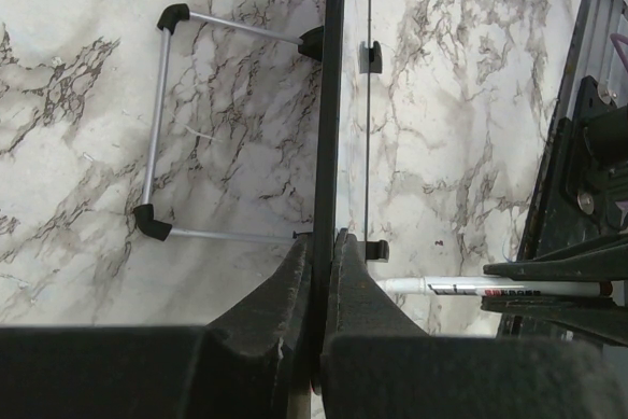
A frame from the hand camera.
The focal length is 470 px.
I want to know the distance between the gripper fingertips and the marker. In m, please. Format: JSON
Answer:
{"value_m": 0.152}
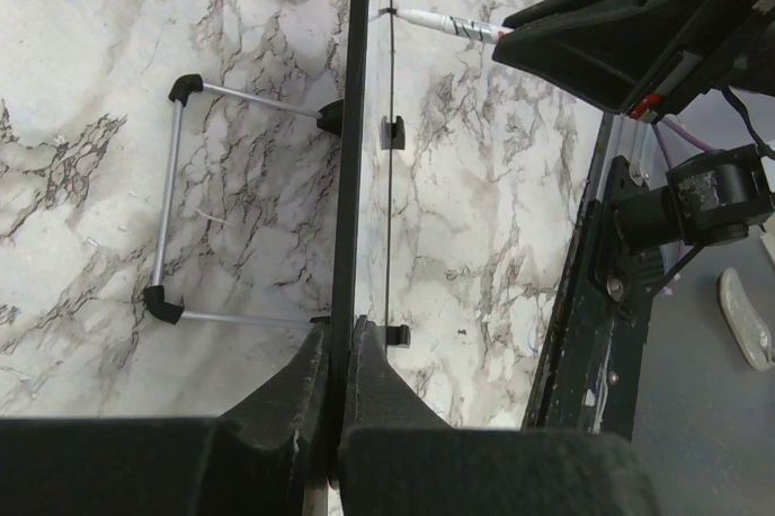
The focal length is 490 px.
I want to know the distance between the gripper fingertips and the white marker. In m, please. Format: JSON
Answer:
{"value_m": 0.218}
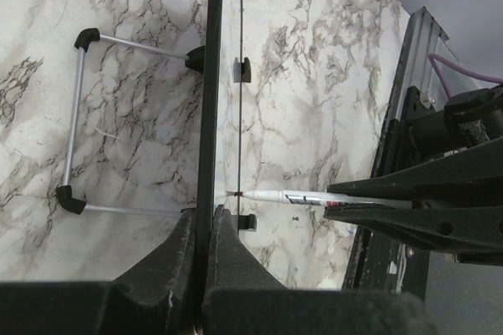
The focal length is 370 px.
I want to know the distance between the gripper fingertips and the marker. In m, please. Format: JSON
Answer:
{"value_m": 0.126}
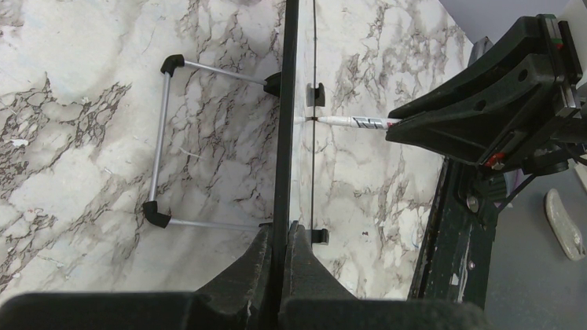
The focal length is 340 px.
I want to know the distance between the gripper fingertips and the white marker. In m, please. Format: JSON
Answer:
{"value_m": 0.180}
